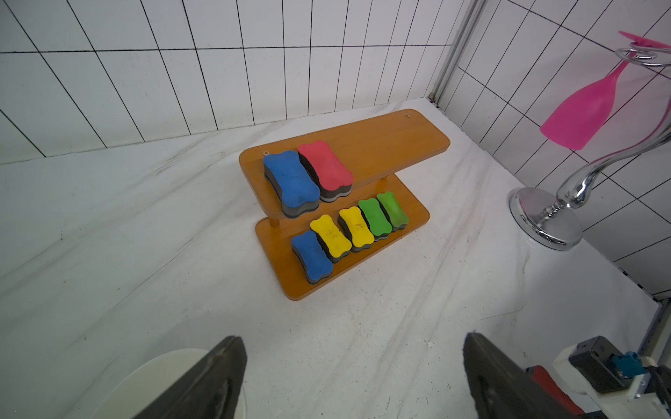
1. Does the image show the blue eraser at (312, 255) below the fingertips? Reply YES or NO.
NO
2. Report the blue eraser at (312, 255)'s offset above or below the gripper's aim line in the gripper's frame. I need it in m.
down by 0.115m
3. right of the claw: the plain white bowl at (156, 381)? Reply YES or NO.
NO
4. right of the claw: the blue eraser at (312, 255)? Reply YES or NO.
NO
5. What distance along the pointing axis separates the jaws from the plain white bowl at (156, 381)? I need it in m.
0.065m
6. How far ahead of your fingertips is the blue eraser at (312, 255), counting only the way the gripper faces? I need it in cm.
20.8cm
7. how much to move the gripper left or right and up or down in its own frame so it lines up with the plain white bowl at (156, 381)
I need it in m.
left by 0.176m, then down by 0.141m
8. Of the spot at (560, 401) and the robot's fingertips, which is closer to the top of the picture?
the robot's fingertips
